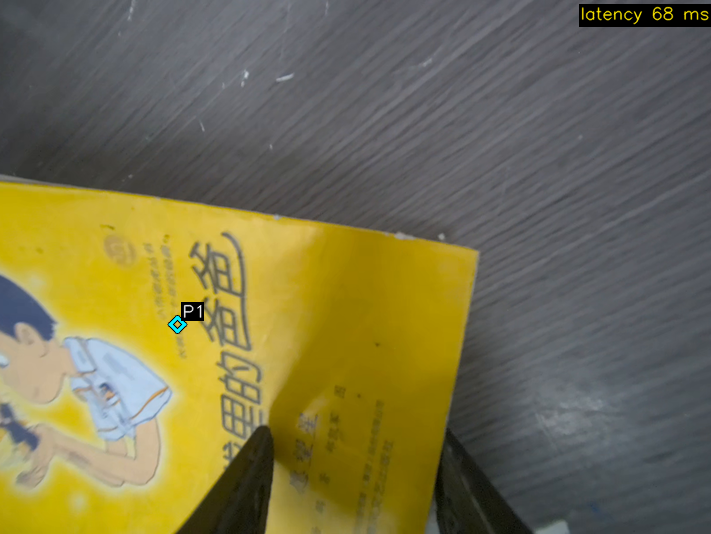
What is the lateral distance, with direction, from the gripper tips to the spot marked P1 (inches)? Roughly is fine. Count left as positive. +2
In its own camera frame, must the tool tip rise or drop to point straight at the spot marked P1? up
